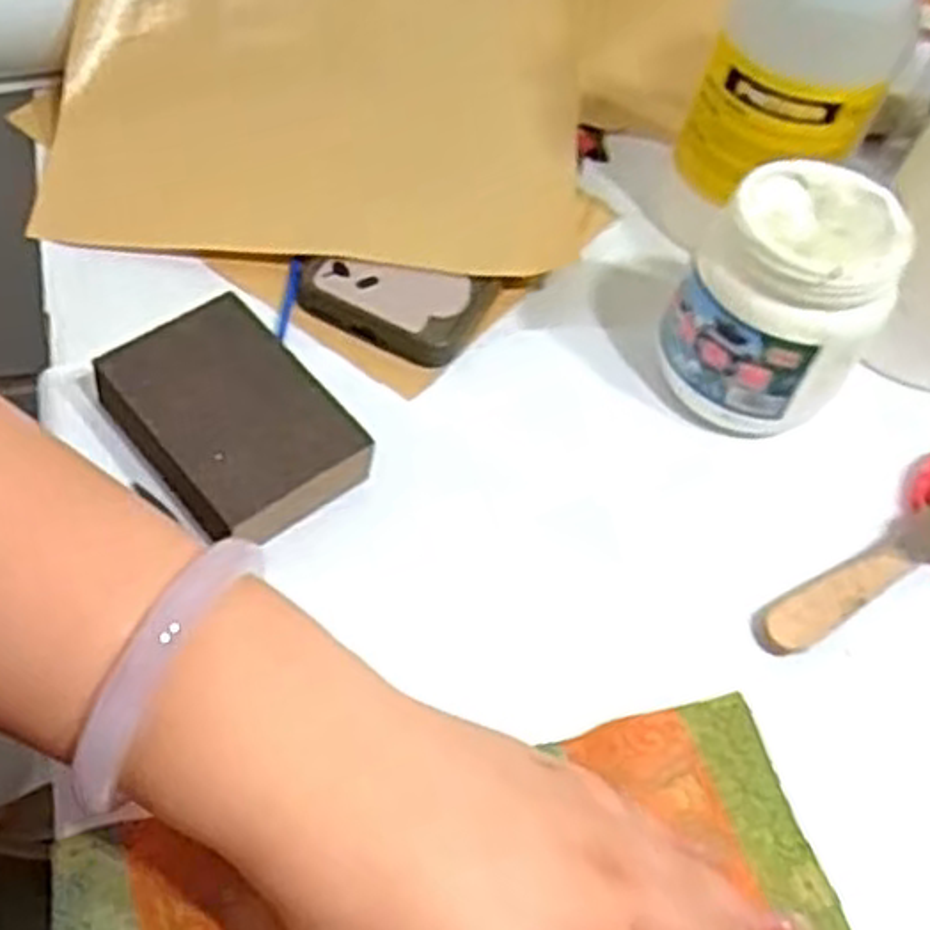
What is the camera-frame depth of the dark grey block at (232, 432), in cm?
45.8
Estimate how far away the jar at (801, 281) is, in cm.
47.1
